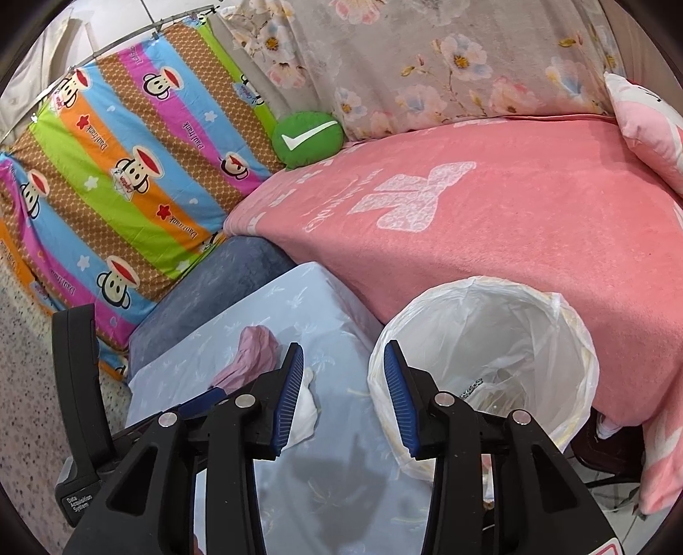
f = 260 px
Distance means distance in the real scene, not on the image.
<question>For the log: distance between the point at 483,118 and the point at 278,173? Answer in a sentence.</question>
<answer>The straight-line distance between the point at 483,118 and the point at 278,173 is 95.6 cm.</answer>
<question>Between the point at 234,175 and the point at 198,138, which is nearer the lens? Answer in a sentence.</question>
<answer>The point at 198,138 and the point at 234,175 differ in depth, and the closer of them is the point at 198,138.</answer>
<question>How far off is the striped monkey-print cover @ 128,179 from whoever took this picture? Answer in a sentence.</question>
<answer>Seen from the camera, the striped monkey-print cover @ 128,179 lies at a depth of 71.7 cm.</answer>
